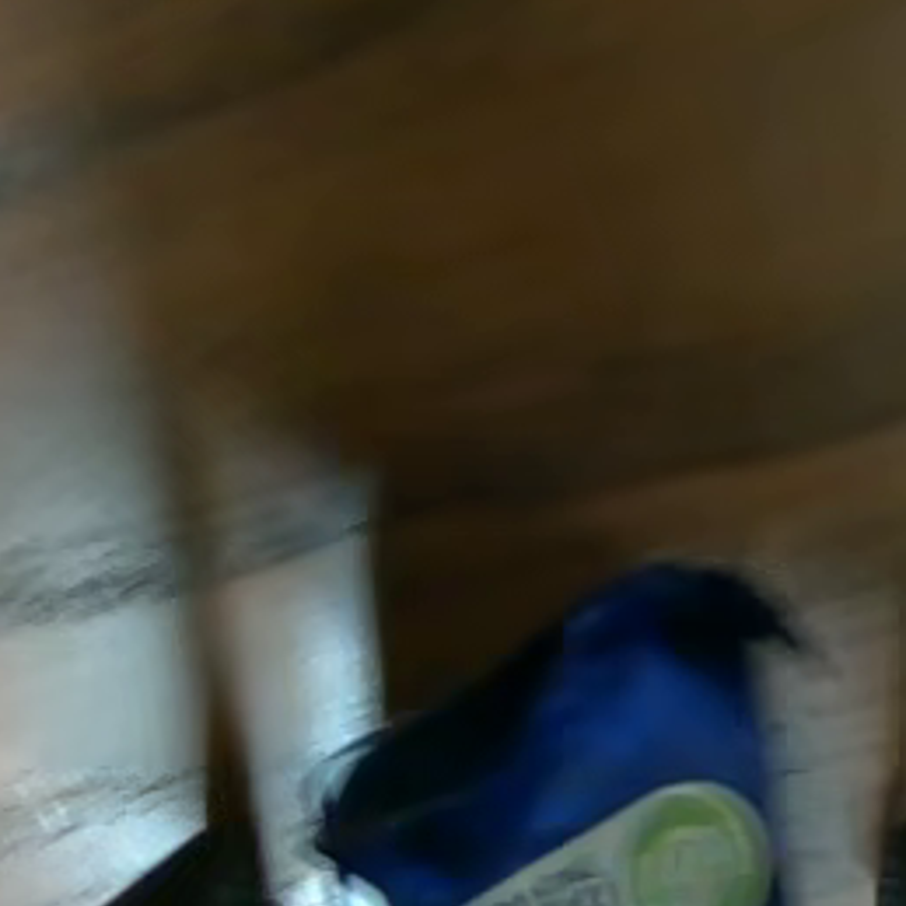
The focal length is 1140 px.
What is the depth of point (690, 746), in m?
0.073
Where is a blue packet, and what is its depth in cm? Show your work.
Position in the image: (543, 837)
Opposite edges: (339, 872), (772, 843)
Span in the image = sqrt((772 - 339)^2 + (872 - 843)^2) = 434 px
Physical span: about 2.9 cm
Depth = focal length * physical span / span in the image = 1140 * 2.9 / 434 = 7.6 cm
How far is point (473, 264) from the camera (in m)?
0.076
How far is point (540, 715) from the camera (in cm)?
7.2
